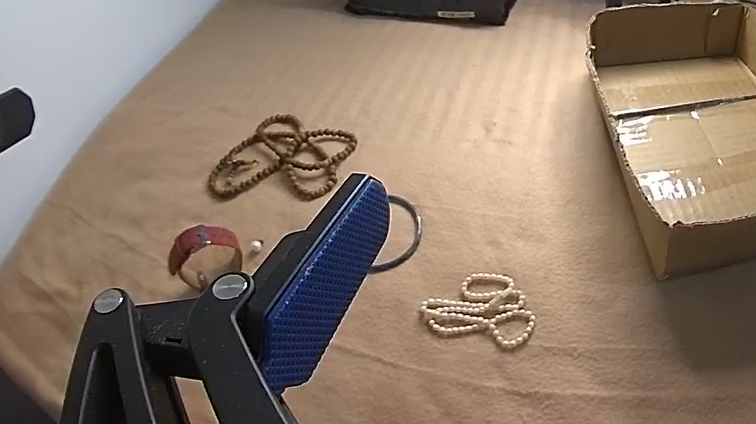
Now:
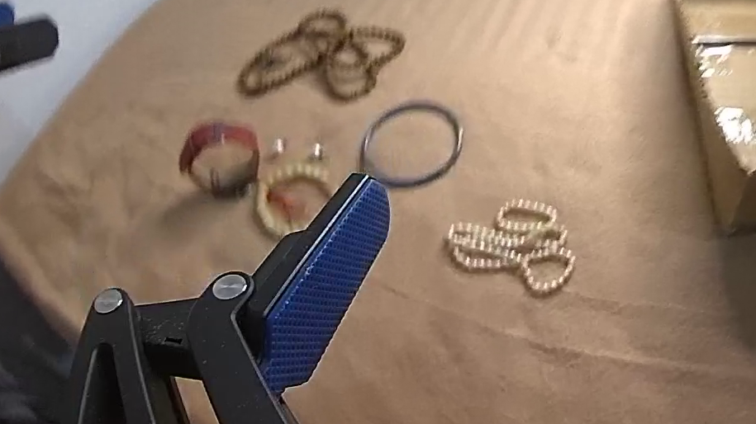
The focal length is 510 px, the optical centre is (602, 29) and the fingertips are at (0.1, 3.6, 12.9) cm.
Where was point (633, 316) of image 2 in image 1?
[591, 358]
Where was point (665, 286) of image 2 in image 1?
[615, 330]
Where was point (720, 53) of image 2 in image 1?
[639, 123]
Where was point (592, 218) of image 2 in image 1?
[543, 281]
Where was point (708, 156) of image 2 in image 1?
[637, 216]
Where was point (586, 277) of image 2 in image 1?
[545, 331]
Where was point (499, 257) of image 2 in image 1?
[469, 322]
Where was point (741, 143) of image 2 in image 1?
[664, 200]
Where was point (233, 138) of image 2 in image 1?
[216, 240]
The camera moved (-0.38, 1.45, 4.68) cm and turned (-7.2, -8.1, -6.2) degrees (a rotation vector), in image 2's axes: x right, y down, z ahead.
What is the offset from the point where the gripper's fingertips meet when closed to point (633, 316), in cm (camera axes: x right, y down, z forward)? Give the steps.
Match in image 1: (591, 358)
Lens distortion: too large to triangulate
Depth ≈ 22.9 cm
Right of the camera ≈ 1.6 cm
Down from the camera ≈ 14.6 cm
Offset = (right, down, depth) - fingertips = (1.6, 14.6, 22.9) - (0.1, 3.6, 12.9) = (1.5, 11.0, 10.0) cm
Would the fingertips close on that exact spot? no
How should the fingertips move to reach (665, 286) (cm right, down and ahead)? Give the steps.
Match in image 1: (615, 330)
Lens distortion: too large to triangulate
Depth ≈ 24.2 cm
Right of the camera ≈ 3.3 cm
Down from the camera ≈ 13.5 cm
Offset = (right, down, depth) - fingertips = (3.3, 13.5, 24.2) - (0.1, 3.6, 12.9) = (3.2, 9.9, 11.3) cm
Would the fingertips close on that exact spot? no
